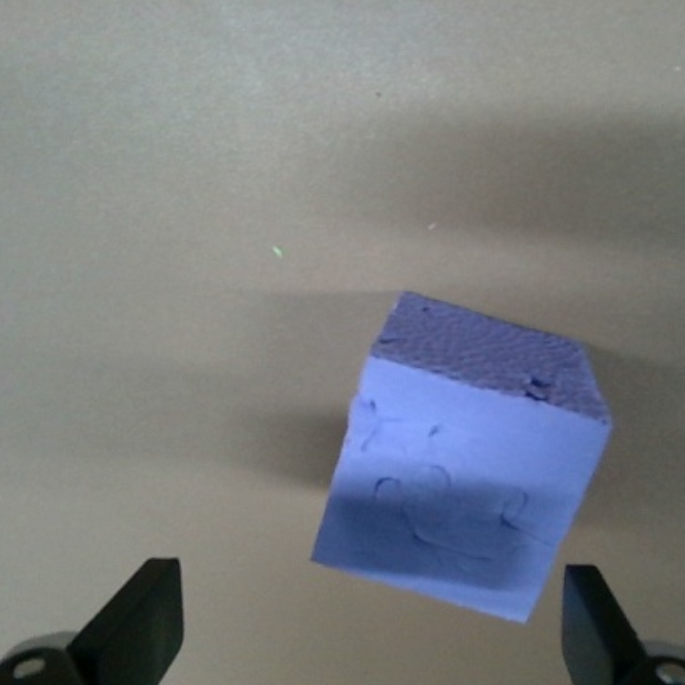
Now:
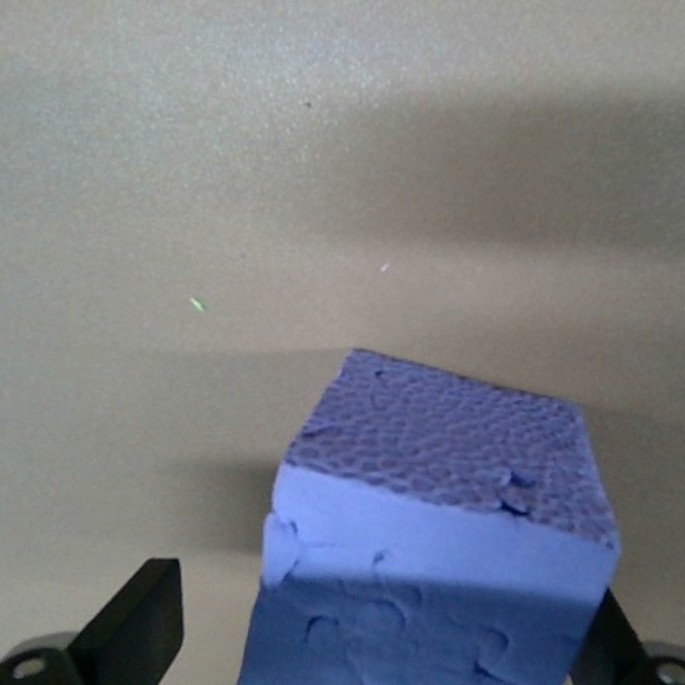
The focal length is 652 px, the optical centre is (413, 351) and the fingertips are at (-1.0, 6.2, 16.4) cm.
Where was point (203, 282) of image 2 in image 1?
[283, 234]
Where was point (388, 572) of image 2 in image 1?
[441, 442]
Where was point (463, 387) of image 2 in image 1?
[490, 323]
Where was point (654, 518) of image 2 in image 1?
[638, 436]
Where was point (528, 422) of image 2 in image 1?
[542, 349]
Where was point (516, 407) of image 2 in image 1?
[533, 339]
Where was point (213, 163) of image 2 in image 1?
[296, 137]
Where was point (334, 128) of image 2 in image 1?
[397, 113]
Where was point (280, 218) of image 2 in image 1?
[350, 184]
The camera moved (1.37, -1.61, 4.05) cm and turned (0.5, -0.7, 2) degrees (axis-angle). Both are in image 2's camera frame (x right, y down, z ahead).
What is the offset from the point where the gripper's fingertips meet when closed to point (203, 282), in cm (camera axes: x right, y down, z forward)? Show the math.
Same point in image 1: (283, 234)
Lens distortion: small
Without the rotation = (283, 234) rotated by (-0.5, 0.7, -2) degrees = (288, 245)
Disparity in x = 288 - 203 = 85 px
Pixels from centre = 288 - 413 = -125 px
Depth = (focal length · move right - pixels from centre · move ahead) / disparity = (652 · 1.37 - (-125) · 4.05) / 85 = (893.24 - (-506.25)) / 85 = 1399.49 / 85 = 16.5 cm
Right of the camera = (x - centre x) · depth / focal length = (203 - 413) · 16.5 / 652 = -5.3 cm
Down from the camera = (y - centre y) · depth / focal length = (282 - 351) · 16.5 / 652 = -1.7 cm
From the fingertips = (right, down, depth) - fingertips = (-5.3, -1.7, 16.5) - (-1.0, 6.2, 16.4) = (-4.3, -7.9, 0.1) cm
Would the fingertips close on that exact spot? no
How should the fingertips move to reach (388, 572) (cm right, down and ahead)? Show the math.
Same point in image 1: (441, 442)
Lens distortion: small
Without the rotation = (441, 442) rotated by (-0.5, 0.7, -2) degrees = (452, 447)
Disparity in y = 447 - 572 = -125 px
Pixels from centre = 447 - 351 = 96 px
Depth = (focal length · move down - pixels from centre · move ahead) / disparity = (652 · (-1.61) - 96 · 4.05) / (-125) = (-1049.72 - 388.8) / (-125) = -1438.52 / (-125) = 11.5 cm
Right of the camera = (x - centre x) · depth / focal length = (388 - 413) · 11.5 / 652 = -0.4 cm
Down from the camera = (y - centre y) · depth / focal length = (572 - 351) · 11.5 / 652 = 3.9 cm
From the fingertips = (right, down, depth) - fingertips = (-0.4, 3.9, 11.5) - (-1.0, 6.2, 16.4) = (0.6, -2.3, -4.9) cm
Would the fingertips close on that exact spot? no
